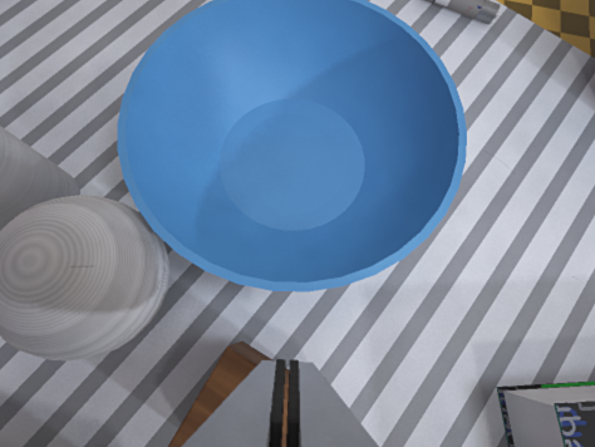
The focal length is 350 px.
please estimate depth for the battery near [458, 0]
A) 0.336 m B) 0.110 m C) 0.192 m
C
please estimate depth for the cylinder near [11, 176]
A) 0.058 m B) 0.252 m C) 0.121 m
C
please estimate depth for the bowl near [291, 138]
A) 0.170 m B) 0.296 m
A
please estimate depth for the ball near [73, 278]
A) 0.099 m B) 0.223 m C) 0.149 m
A
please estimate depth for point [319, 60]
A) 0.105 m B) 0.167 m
B
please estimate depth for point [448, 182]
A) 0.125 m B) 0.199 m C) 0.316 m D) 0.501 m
A
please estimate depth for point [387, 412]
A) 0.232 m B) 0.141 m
B
